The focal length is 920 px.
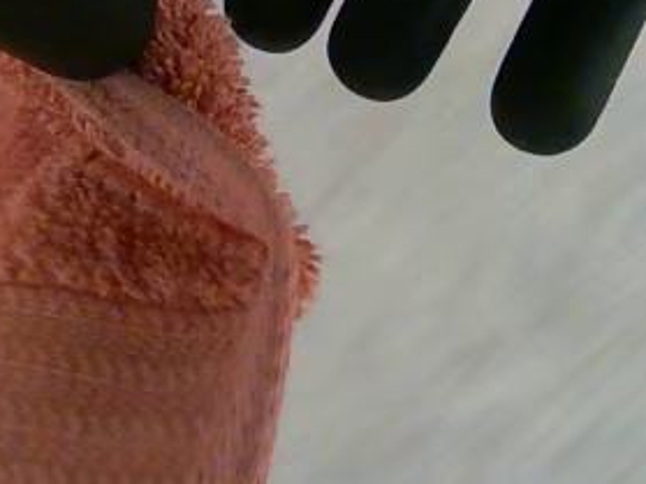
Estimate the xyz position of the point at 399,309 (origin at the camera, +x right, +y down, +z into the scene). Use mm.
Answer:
(47, 41, 587)

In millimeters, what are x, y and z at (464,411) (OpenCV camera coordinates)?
(86, 103, 588)

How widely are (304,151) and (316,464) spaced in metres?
0.195

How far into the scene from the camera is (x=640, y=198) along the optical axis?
1.922 feet

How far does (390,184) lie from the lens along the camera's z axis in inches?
23.09

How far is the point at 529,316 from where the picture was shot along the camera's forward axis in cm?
58.7

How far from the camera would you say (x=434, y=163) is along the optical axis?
1.924 feet

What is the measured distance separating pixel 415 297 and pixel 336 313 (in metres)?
0.050

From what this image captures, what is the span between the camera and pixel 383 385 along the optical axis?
58.8 centimetres

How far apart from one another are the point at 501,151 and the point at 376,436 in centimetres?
19.5

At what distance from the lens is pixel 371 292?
1.927ft

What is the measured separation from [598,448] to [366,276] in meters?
0.174

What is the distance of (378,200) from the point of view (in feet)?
1.925

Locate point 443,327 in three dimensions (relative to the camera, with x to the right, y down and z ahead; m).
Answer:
(0.074, 0.052, 0.587)

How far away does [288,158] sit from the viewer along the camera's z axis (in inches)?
23.16

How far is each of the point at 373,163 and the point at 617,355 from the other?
0.190m

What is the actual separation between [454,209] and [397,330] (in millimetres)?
84

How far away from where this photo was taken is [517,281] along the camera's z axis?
587 mm
